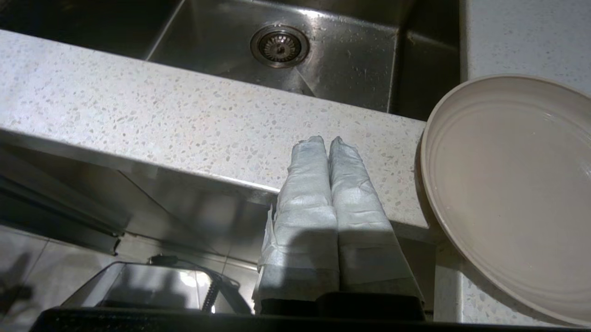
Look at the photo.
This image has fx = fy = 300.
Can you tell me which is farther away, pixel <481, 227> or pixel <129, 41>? pixel <129, 41>
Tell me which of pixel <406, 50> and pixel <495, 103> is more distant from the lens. pixel <406, 50>
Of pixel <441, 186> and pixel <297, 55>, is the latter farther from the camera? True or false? True
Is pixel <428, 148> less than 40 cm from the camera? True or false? True
